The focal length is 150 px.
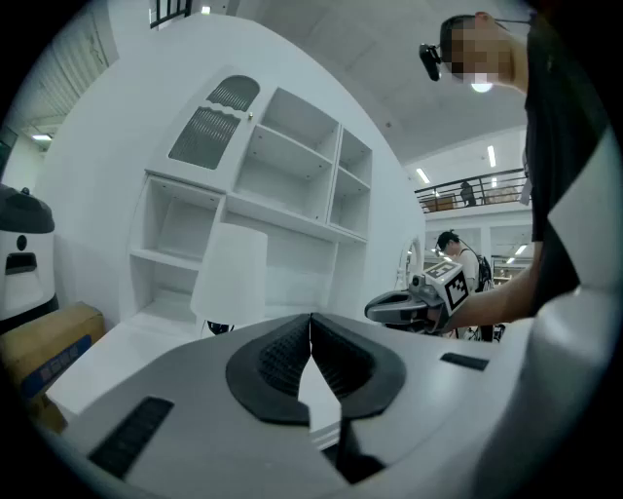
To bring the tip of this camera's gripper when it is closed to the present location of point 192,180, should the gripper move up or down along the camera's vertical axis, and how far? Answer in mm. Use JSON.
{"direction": "up", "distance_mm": 260}

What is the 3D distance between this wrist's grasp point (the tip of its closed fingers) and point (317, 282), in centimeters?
79.8

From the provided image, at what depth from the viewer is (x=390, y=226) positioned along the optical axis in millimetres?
1266

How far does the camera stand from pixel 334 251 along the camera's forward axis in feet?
3.134

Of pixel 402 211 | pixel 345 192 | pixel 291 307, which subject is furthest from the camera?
pixel 402 211

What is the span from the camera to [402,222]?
142.2cm

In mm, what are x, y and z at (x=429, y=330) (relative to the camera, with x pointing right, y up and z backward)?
(221, -155, -209)

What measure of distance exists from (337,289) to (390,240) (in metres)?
0.773

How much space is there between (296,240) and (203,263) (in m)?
0.601

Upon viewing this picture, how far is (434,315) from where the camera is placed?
0.668ft

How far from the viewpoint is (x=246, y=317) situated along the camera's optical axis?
23.4 centimetres

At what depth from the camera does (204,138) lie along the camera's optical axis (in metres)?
0.362

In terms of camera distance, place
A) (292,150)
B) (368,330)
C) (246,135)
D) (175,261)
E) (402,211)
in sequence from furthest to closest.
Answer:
(402,211)
(292,150)
(246,135)
(175,261)
(368,330)

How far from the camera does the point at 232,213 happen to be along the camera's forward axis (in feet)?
2.108

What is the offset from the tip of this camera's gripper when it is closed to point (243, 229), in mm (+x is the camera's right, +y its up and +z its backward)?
(-129, 87, -140)

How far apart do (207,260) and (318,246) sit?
27.72 inches

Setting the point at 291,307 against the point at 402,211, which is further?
the point at 402,211

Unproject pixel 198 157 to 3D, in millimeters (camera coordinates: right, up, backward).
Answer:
(-365, 292, -359)

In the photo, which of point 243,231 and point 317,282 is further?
point 317,282

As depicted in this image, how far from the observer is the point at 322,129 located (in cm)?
73.3

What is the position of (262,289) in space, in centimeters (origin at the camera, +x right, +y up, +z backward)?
(-9.6, -8.2, -27.3)

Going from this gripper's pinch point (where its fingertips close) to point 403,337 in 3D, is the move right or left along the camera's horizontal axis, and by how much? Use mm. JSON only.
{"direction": "right", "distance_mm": 43}

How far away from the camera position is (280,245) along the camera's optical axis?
2.536 ft

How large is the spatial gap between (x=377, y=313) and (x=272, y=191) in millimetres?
722

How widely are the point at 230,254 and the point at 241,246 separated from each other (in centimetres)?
2.5

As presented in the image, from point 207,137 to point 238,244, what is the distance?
0.447 m
